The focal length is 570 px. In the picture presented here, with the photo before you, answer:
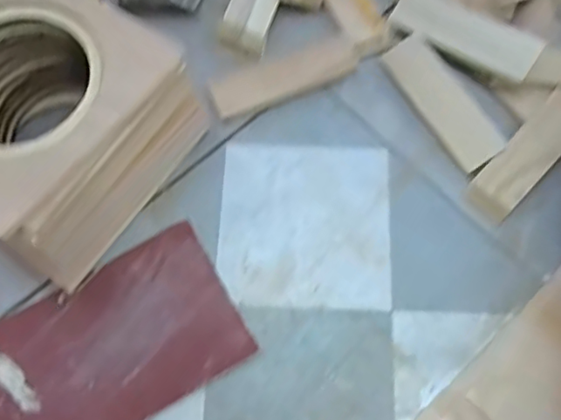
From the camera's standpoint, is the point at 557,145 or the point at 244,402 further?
the point at 557,145

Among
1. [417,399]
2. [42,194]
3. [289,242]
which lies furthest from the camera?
[289,242]

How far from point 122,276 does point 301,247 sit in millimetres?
107

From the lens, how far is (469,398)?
1.005ft

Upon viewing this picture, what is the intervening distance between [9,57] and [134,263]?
140mm

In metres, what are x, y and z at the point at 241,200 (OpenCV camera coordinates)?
(-0.024, -0.006, 0.358)

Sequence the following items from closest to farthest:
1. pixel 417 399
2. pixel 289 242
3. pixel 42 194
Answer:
pixel 42 194, pixel 417 399, pixel 289 242

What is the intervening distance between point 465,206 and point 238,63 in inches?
6.95

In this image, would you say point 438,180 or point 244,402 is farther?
point 438,180

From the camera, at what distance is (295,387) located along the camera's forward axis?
320 mm

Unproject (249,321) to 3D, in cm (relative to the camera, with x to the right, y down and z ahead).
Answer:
(-1.7, 6.4, 33.1)

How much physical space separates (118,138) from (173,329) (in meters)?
0.110

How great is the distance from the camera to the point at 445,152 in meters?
0.366

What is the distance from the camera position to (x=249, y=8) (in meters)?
0.387

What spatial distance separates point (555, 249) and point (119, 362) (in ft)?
0.866

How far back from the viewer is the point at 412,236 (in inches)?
13.69

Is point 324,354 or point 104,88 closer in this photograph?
point 104,88

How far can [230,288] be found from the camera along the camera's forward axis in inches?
13.30

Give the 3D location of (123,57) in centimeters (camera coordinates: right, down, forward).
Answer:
(-8.4, -8.2, 31.1)

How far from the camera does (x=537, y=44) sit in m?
0.370

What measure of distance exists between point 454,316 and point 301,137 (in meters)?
0.148

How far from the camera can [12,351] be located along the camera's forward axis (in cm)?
32.8

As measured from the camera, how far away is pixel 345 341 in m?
0.329
